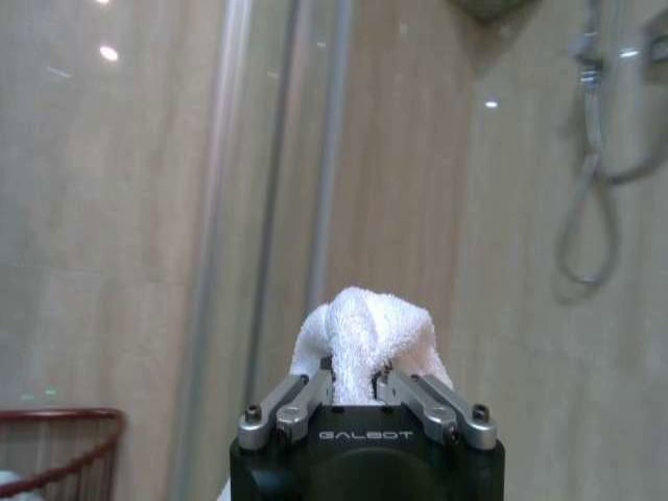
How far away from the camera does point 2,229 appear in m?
0.550
